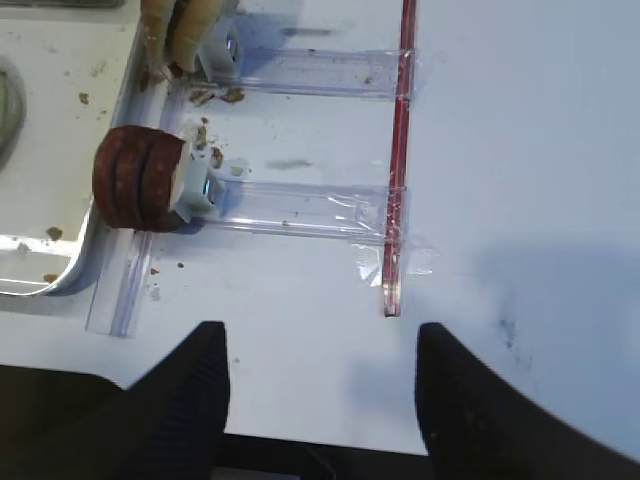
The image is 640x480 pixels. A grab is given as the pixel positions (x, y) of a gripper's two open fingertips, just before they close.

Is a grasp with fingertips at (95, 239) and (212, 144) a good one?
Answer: Yes

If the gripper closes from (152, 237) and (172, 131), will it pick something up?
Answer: Yes

